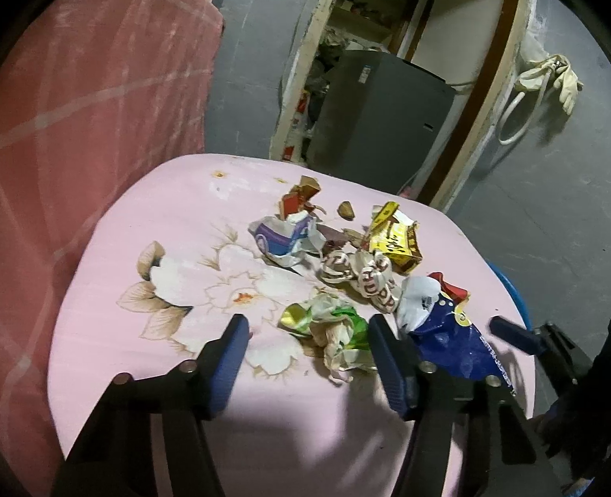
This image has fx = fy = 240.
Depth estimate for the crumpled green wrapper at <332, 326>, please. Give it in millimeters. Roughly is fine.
107 mm.
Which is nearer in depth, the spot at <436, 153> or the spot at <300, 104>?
The spot at <436, 153>.
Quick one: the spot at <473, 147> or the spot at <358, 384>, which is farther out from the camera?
The spot at <473, 147>.
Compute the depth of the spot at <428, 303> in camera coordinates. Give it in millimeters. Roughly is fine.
139 mm.
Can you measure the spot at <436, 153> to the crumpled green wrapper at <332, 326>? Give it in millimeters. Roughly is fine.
1323 mm.
